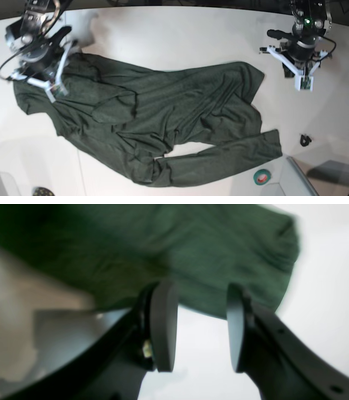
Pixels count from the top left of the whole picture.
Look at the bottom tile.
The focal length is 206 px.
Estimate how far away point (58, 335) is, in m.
0.18
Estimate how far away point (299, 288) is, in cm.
27.3
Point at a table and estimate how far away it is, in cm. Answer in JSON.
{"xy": [334, 310], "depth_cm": 30.8}
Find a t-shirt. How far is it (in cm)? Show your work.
Pixel: (184, 235)
Opposite edges: (5, 248), (299, 248)
Apparent size = 299 − 5 = 294 px
Physical size ≈ 29.2 cm
Depth = focal length × physical size ÷ apparent size = 206 × 29.2 ÷ 294 = 20.5 cm
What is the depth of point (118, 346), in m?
0.07
